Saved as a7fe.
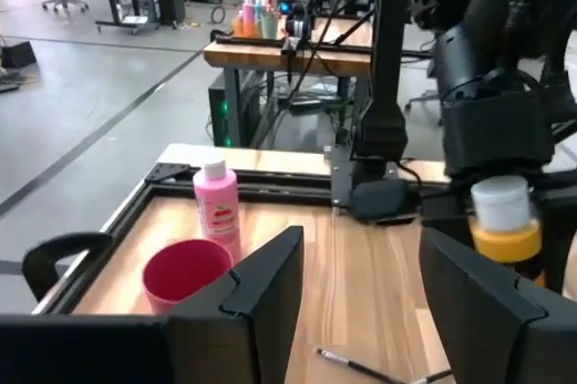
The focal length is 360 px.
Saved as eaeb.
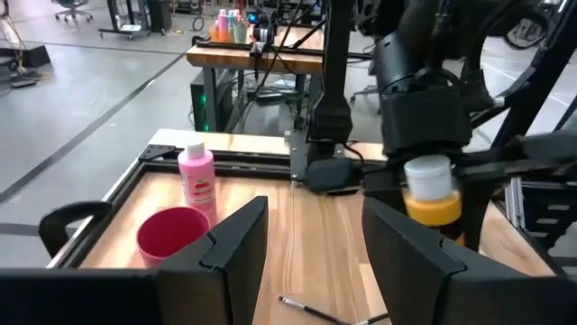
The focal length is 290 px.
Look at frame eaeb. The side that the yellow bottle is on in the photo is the right.
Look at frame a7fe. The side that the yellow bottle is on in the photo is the right.
